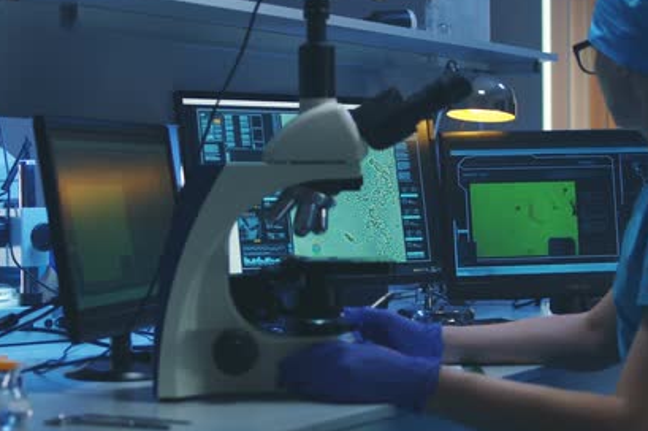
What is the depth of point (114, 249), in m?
1.75
